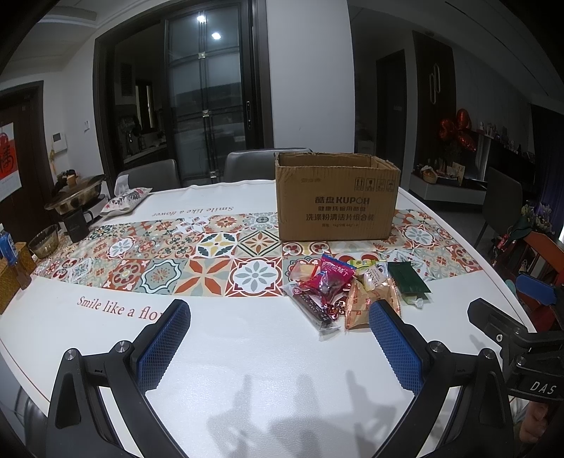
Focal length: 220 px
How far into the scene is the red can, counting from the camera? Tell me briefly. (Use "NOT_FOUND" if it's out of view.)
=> NOT_FOUND
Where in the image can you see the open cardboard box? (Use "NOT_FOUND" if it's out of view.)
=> [337, 197]
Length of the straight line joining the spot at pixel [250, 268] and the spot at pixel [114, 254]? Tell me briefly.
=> My estimate is 14.2 in.
